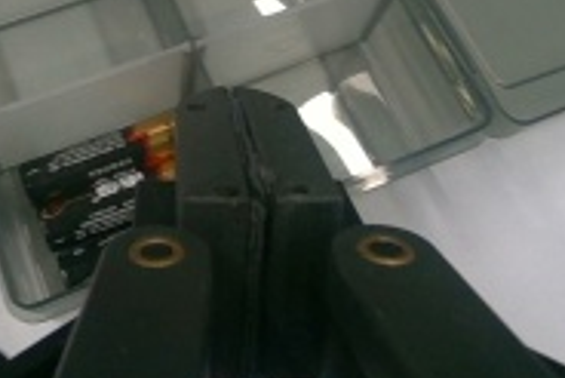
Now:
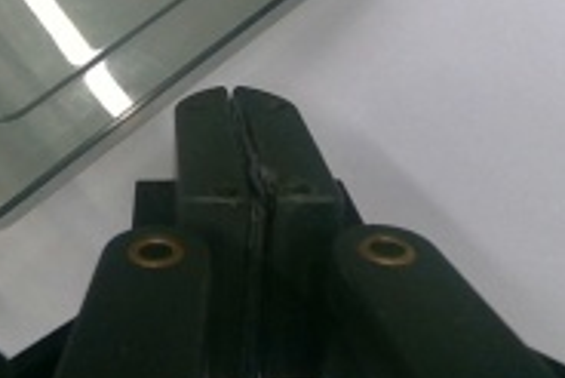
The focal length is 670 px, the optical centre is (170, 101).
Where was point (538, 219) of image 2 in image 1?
out of view
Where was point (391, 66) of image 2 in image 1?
out of view
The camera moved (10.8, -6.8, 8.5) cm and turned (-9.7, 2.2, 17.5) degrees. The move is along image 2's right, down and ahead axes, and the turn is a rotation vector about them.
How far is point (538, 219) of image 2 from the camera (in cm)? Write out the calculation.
Same point in image 1: out of view, so can't triangulate
Depth ≈ 12.4 cm
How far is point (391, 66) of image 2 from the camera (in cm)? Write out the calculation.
Same point in image 1: out of view, so can't triangulate
Depth ≈ 13.2 cm
